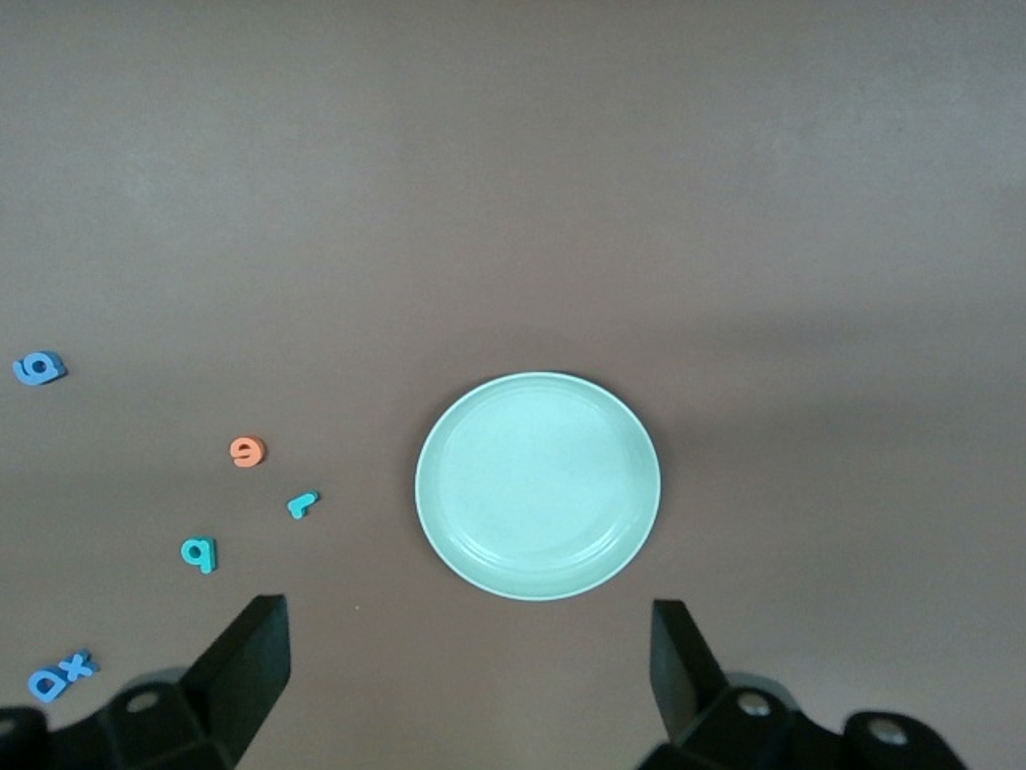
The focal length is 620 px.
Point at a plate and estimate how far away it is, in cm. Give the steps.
Position in the image: (539, 466)
Edges: (416, 486), (659, 486)
Span in pixels = 659 − 416 = 243 px
Physical span ≈ 19.9 cm
Distance from the camera = focal length × physical span / span in pixels = 620 × 19.9 / 243 = 50.8 cm
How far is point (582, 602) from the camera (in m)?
0.554
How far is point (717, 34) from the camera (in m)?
0.447
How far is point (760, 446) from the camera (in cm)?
52.0
